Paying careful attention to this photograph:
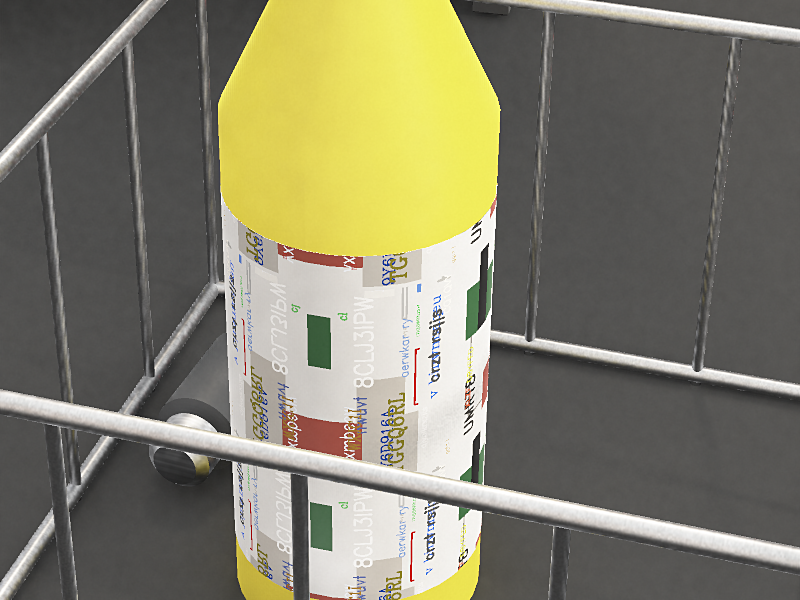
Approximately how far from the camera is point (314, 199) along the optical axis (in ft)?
1.371

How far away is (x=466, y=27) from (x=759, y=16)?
11.5cm

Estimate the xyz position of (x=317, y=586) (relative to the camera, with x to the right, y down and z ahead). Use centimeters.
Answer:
(-2.0, 6.8, 47.8)

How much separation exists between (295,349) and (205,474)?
0.319 feet

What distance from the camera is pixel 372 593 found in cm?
47.8

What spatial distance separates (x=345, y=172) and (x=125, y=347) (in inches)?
7.69

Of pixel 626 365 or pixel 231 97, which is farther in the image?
pixel 626 365

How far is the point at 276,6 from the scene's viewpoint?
419 millimetres

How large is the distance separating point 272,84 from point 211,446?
0.286ft

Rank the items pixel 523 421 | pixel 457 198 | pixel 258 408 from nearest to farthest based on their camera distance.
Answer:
1. pixel 457 198
2. pixel 258 408
3. pixel 523 421

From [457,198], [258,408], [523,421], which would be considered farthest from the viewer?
[523,421]

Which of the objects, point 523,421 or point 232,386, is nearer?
point 232,386

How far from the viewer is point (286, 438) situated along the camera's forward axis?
457 mm

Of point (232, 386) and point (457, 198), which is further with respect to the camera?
point (232, 386)

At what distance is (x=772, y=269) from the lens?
24.84 inches

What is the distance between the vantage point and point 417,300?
43.4 cm

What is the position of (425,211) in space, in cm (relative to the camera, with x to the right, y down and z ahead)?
(0.5, -1.9, 42.2)

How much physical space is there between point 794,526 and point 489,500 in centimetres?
19.4

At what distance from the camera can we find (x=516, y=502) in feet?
1.167

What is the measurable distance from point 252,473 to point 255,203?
0.250 ft

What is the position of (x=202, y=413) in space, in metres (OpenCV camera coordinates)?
(-0.052, 0.030, 0.533)

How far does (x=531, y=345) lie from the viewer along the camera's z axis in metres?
0.587

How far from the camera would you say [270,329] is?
44.3 cm
